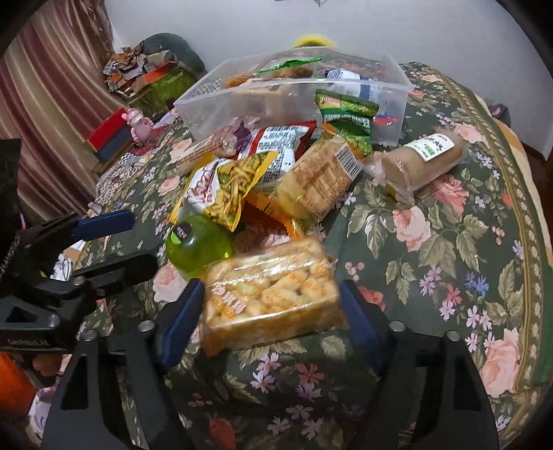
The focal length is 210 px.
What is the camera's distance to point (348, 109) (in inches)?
5.98

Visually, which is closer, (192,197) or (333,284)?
(333,284)

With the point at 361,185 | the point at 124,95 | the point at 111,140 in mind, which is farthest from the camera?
the point at 124,95

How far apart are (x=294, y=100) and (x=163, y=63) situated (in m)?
1.654

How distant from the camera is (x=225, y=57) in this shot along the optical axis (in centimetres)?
118.4

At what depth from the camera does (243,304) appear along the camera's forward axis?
0.101m

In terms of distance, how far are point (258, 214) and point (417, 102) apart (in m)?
0.328

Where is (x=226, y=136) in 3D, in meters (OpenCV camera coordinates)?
(-0.038, -0.080, 0.171)

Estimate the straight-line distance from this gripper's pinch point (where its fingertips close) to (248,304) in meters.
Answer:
0.031

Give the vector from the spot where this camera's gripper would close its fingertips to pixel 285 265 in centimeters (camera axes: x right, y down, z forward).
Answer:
(0.7, -1.8, -1.8)

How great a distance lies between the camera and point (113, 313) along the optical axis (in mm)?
139

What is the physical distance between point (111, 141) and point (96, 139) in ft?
0.311

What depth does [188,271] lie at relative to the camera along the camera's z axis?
13.3cm

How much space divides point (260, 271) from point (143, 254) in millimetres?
65

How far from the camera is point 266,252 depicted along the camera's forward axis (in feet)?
0.393

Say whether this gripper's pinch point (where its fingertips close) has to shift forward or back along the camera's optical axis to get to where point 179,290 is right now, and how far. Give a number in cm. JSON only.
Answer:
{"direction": "forward", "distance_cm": 1.9}

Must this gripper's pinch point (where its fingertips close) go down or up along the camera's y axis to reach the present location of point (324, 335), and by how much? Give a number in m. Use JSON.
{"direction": "down", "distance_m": 0.024}

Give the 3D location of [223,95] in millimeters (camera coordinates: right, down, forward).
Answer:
(-48, -137, 185)

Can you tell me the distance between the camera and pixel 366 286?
123 millimetres

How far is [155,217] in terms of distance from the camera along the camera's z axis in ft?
0.699

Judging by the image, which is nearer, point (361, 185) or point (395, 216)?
point (395, 216)

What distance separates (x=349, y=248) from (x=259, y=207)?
0.067 meters

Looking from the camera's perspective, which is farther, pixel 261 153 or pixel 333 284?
pixel 261 153

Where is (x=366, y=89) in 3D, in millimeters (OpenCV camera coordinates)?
(82, -119, 139)

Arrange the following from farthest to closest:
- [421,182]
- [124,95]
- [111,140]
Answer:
[124,95], [111,140], [421,182]

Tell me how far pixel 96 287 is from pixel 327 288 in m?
0.116

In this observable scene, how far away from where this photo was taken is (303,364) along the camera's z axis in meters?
0.096
